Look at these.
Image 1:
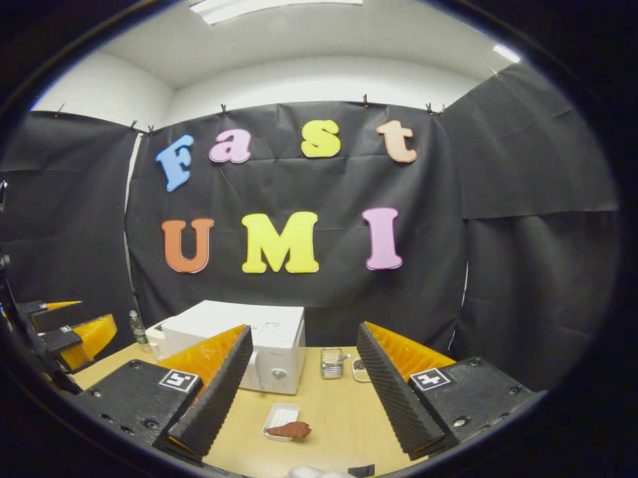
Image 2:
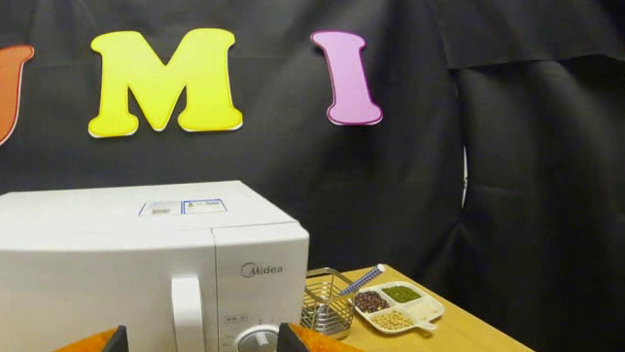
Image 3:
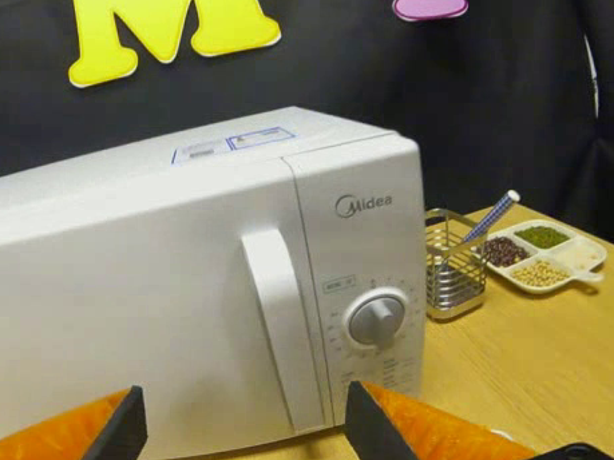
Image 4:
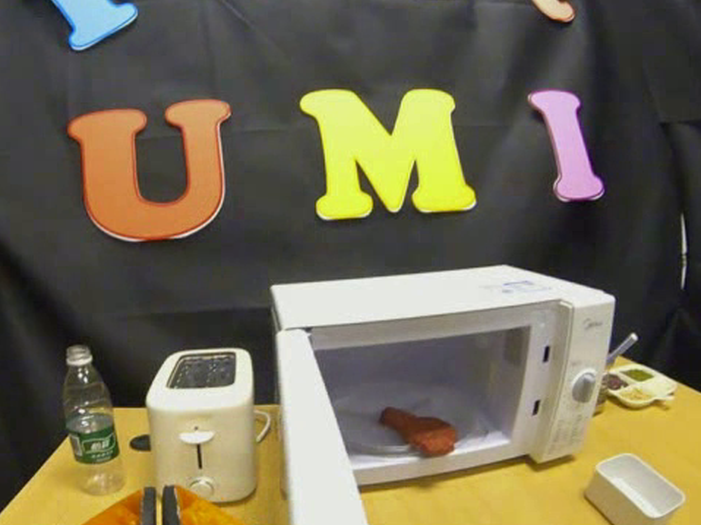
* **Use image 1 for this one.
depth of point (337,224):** 97.3 centimetres.
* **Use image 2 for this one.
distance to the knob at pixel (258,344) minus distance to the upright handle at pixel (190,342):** 3.5 centimetres.
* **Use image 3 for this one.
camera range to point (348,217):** 22.8 centimetres.
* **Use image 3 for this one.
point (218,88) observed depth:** 61.4 centimetres.
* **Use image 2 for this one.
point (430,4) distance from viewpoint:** 78.1 centimetres.
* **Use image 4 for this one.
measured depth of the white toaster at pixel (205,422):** 42.5 centimetres.
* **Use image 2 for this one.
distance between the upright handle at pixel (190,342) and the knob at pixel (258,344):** 6.1 centimetres.
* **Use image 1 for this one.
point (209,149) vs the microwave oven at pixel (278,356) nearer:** The microwave oven at pixel (278,356).
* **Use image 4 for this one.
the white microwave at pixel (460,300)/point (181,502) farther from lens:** The white microwave at pixel (460,300).
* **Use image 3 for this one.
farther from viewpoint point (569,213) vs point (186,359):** Point (569,213).
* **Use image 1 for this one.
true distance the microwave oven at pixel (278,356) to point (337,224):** 68.6 centimetres.
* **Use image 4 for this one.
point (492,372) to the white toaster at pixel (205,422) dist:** 38.0 centimetres.
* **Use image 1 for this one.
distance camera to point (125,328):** 70.0 centimetres.
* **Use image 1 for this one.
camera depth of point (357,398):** 46.3 centimetres.
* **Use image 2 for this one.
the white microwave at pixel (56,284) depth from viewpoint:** 15.4 centimetres.
